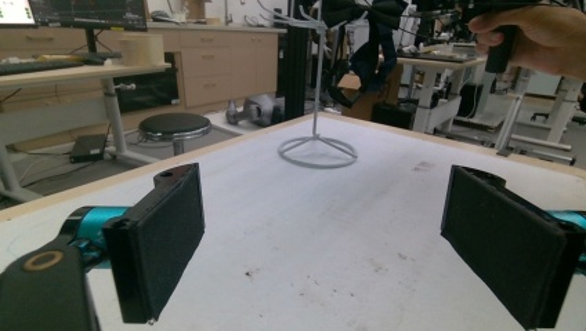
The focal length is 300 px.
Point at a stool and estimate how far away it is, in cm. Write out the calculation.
Pixel: (173, 127)
Endpoints: (140, 134), (205, 134)
Size in pixels = 205 - 140 = 65 px
Actual size ≈ 27.0 cm
Depth = focal length · actual size / size in pixels = 300 · 27.0 / 65 = 124.6 cm
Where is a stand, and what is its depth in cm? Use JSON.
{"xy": [314, 24], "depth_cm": 43.5}
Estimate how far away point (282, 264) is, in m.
0.272
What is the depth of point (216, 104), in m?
3.097
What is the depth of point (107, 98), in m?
1.750
